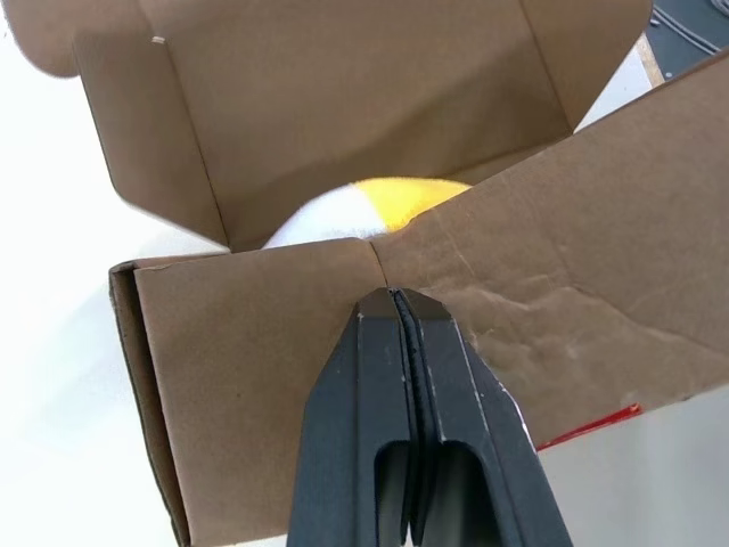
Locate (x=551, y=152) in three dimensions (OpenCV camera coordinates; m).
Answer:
(0.043, -0.028, 0.103)

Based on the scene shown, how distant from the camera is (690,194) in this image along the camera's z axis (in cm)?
9.4

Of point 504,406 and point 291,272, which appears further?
point 291,272

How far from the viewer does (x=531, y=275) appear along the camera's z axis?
0.100m

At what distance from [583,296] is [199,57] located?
0.626ft

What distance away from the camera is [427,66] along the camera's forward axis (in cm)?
19.4

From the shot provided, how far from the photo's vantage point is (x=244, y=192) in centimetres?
19.3

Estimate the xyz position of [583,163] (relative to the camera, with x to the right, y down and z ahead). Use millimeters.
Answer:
(49, -25, 100)

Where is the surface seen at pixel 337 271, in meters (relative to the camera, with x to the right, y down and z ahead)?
(-0.006, -0.001, 0.105)

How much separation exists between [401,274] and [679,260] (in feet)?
0.194

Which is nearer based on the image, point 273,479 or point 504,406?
point 504,406

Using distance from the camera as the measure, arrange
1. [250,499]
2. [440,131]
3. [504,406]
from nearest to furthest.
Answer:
[504,406] < [250,499] < [440,131]

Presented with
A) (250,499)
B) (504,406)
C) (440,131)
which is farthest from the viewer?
(440,131)

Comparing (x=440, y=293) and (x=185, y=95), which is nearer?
(x=440, y=293)

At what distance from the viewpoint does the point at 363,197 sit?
0.125 meters

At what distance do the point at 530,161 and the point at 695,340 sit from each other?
0.051 m

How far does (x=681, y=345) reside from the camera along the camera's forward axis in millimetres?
90

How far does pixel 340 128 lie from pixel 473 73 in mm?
62

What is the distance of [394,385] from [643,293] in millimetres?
63

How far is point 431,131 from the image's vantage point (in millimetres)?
195

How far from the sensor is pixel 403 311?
84 millimetres

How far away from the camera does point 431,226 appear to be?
108mm

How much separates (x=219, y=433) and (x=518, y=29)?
19.7cm
